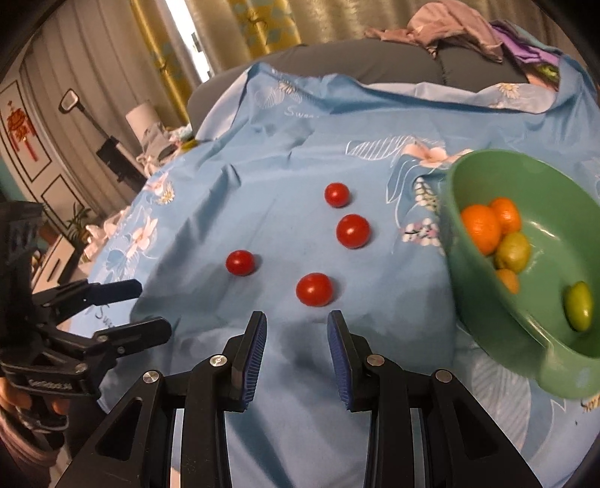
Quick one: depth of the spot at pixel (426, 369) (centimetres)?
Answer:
10.5 centimetres
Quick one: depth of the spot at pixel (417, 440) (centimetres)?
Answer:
8.7 centimetres
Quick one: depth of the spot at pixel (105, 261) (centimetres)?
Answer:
33.7 centimetres
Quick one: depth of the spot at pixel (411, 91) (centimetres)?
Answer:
38.2 centimetres
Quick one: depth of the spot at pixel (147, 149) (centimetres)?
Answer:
61.1 centimetres
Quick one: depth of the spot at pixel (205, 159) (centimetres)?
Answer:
44.9 centimetres
